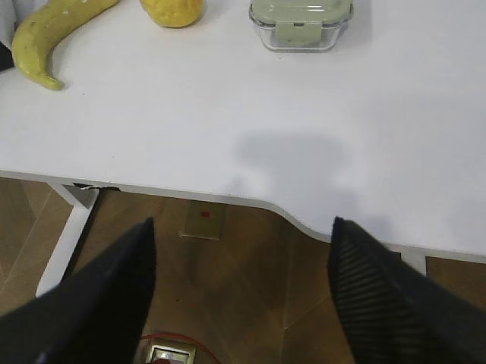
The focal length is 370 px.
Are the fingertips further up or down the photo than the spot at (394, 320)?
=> The fingertips are further up in the photo.
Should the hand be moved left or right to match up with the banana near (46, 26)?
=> I'd say left.
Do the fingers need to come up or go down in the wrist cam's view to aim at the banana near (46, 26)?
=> Up, in its own frame.
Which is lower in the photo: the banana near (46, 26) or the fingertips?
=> In the photo, the fingertips appear lower than the banana near (46, 26).
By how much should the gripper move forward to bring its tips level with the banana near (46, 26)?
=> Roughly 384 millimetres ahead of the tips.
